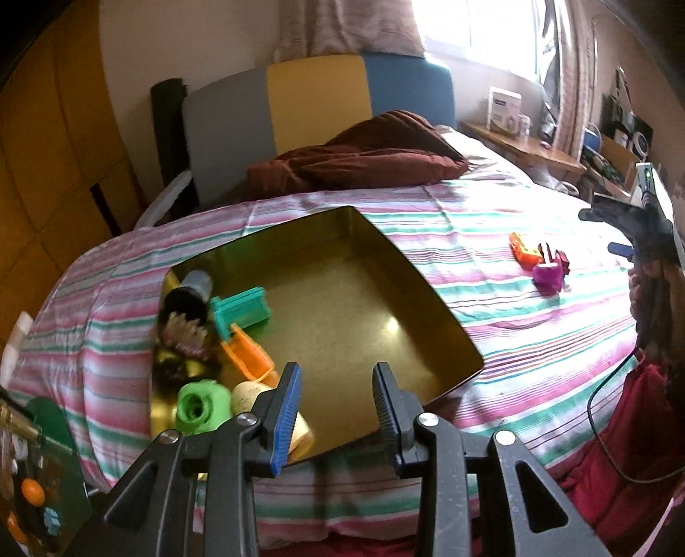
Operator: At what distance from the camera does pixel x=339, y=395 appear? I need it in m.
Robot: 0.229
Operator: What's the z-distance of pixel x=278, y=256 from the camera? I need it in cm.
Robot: 35.8
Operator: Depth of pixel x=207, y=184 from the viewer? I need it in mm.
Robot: 926
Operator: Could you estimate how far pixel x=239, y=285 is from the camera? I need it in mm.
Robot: 339
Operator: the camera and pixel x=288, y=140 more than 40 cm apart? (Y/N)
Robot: Y
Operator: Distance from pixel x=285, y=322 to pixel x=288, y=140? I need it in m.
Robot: 0.852
